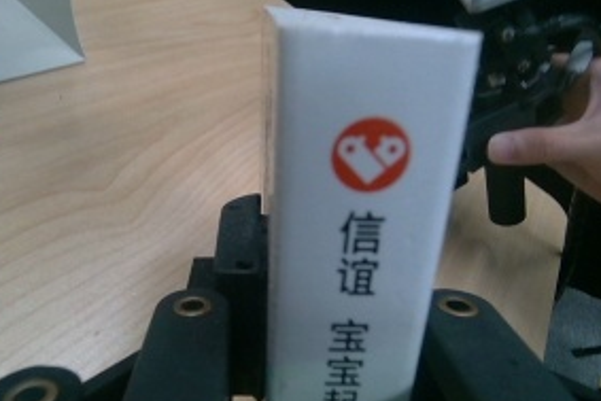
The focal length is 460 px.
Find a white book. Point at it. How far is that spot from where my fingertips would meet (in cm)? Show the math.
Where the fingertips would meet: at (291, 234), depth ~ 11.2 cm
White book: at (372, 75), depth ~ 4.9 cm
Ahead = object depth - fingertip depth = 4.9 - 11.2 = -6.3 cm
Right of the fingertips ~ 0.3 cm
Down from the fingertips ~ -2.1 cm
Distance = sqrt(ahead**2 + right**2 + down**2) = sqrt((-6.3)**2 + 0.3**2 + (-2.1)**2) = 6.6 cm
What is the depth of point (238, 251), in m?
0.089
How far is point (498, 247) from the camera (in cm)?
35.5
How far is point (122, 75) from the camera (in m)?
0.312
